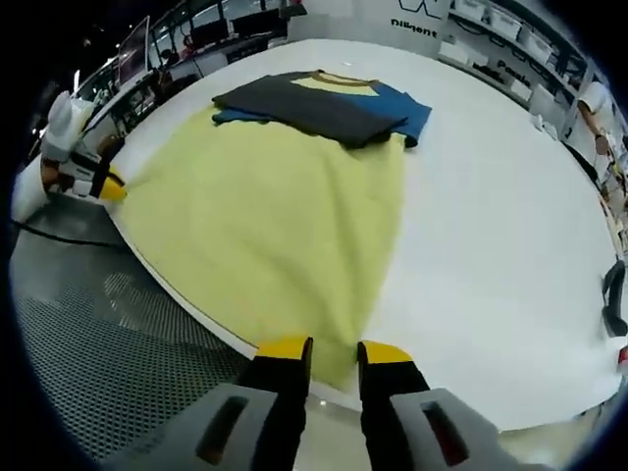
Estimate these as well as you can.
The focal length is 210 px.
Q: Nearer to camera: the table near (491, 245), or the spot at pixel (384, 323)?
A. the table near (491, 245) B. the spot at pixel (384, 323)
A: B
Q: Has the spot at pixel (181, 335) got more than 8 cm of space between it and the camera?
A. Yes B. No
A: A
